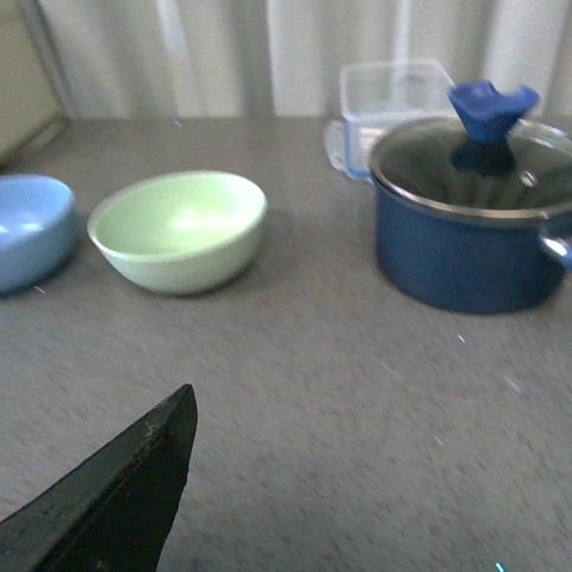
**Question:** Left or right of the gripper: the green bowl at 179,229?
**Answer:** Left

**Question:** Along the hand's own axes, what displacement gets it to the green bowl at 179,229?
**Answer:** 6.7 in left, 4.4 in down, 14.2 in forward

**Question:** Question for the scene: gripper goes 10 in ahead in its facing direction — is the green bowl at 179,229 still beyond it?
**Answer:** Yes

